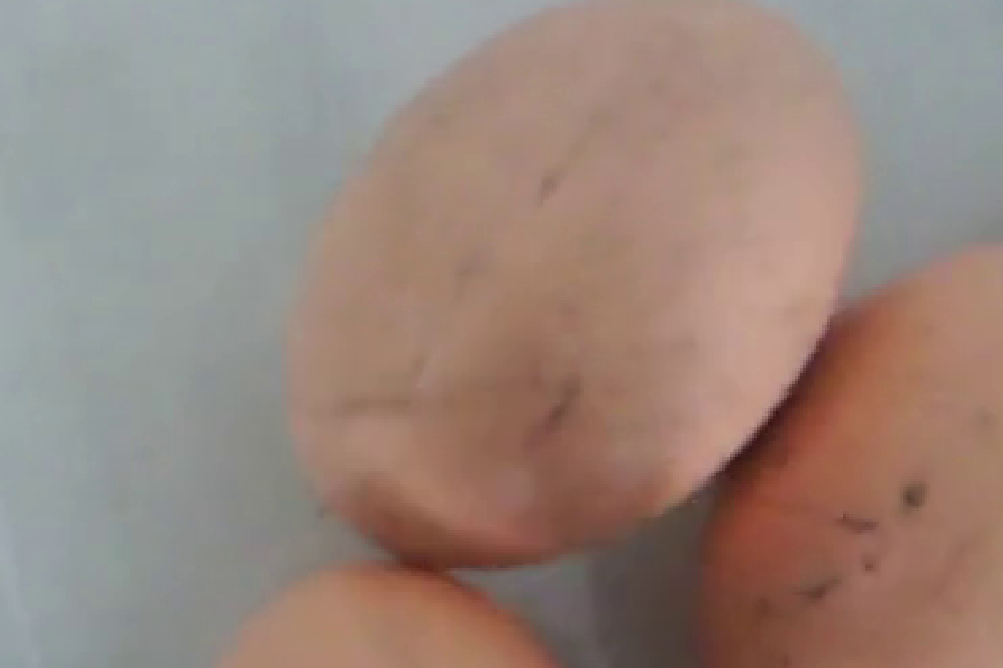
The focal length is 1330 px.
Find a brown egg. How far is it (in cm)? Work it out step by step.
Location: (577, 266)
Opposite edges: (387, 544), (759, 9)
Apparent size = √((759 - 387)² + (544 - 9)²) = 652 px
Physical size ≈ 5.1 cm
Depth = focal length · physical size / apparent size = 1330 · 5.1 / 652 = 10.4 cm
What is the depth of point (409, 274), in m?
0.102
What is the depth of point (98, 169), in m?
0.145
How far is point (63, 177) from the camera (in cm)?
14.4
